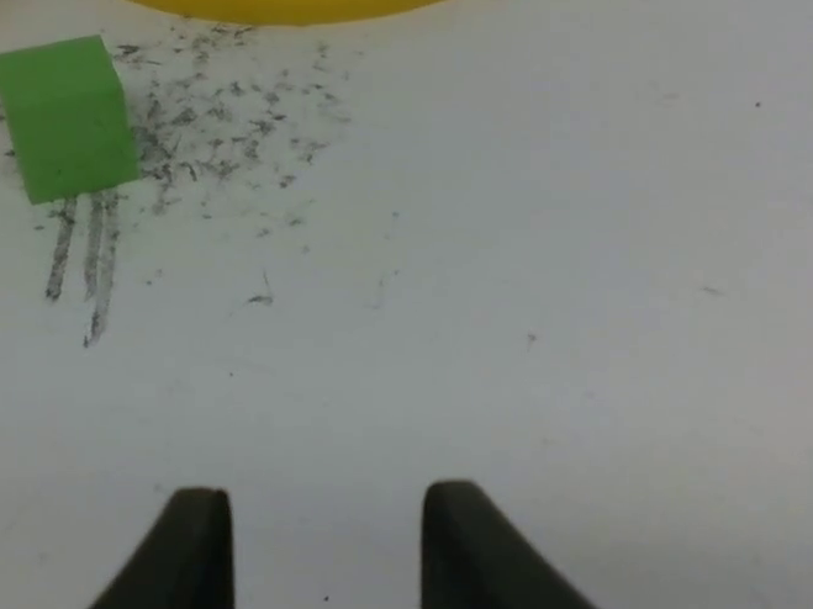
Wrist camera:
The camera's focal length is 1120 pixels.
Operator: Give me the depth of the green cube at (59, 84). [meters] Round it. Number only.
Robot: 0.33
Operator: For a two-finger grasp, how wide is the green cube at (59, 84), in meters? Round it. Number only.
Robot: 0.03
